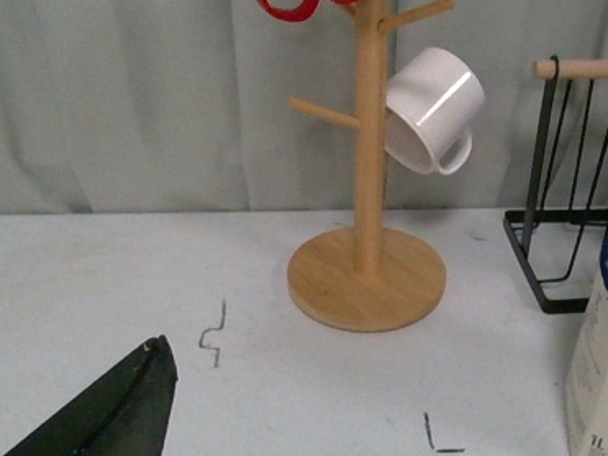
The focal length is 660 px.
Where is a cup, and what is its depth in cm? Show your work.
Pixel: (435, 97)
Edges: (415, 171), (447, 51)
Size in the image = sqrt((447 - 415)^2 + (171 - 51)^2) = 124 px
True size: about 9.1 cm
Depth = focal length * true size / size in the image = 660 * 9.1 / 124 = 48.4 cm
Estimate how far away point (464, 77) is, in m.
0.466
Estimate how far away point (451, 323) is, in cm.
48.4
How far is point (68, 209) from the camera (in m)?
0.598
